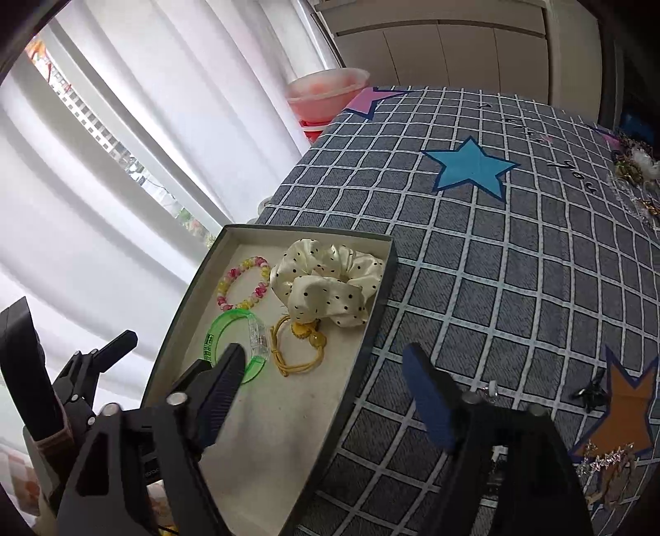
**Question:** Report the point-to-point distance between point (279,253) and point (234,349). I need it in cm. Leave out the unit.
**Answer:** 19.3

**Question:** Report the point-to-point distance between point (537,271) and point (283,130). I need it in cm. Leave out the unit.
**Answer:** 91.4

**Question:** Report the point-to-point distance between point (175,139) and point (200,250). I need it in cm. Leave out the unit.
**Answer:** 32.5

**Question:** Hey, which is nearer the camera, point (537,271) or point (200,250)?
**Answer:** point (537,271)

